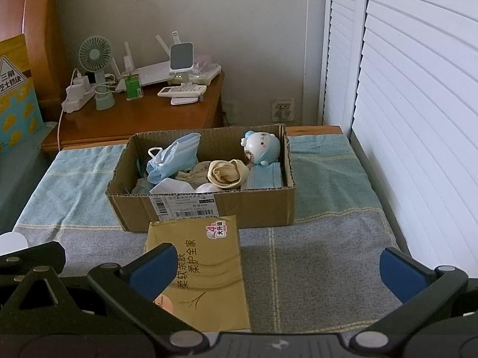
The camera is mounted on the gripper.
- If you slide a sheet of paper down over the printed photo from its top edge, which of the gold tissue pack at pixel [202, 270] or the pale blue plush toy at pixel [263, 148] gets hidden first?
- The pale blue plush toy.
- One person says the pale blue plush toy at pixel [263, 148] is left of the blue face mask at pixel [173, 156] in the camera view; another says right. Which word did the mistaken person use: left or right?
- Left.
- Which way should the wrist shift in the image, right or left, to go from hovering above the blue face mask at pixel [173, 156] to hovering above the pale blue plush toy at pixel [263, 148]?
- Right.
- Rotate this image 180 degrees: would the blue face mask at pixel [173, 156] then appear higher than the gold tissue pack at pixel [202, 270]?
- No.
